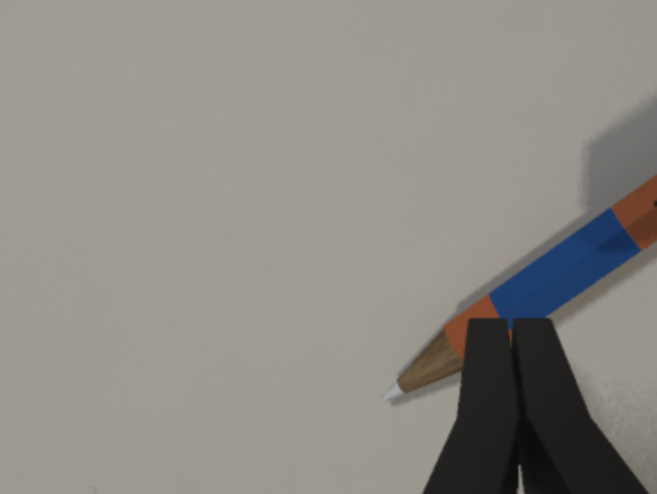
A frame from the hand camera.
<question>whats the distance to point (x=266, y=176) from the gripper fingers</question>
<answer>53 millimetres.</answer>
